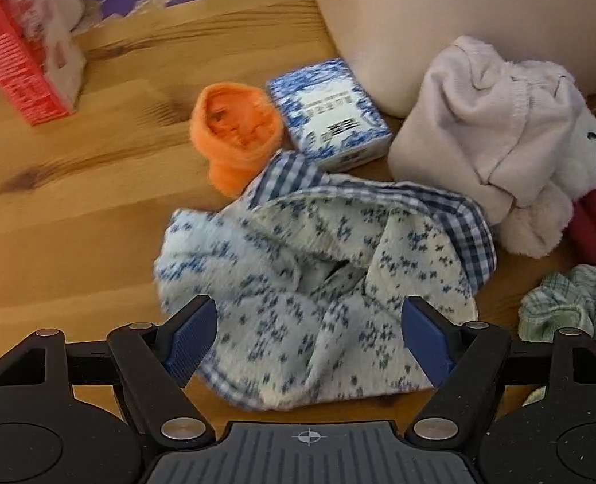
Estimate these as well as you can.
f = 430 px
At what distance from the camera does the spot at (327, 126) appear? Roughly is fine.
Approximately 22 cm.

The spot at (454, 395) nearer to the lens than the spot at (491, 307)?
Yep.

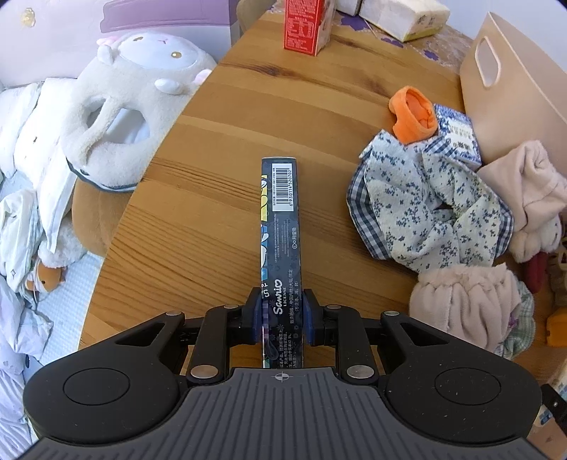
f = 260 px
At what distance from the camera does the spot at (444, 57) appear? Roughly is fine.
Approximately 26 cm.

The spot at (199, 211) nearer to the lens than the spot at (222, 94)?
Yep.

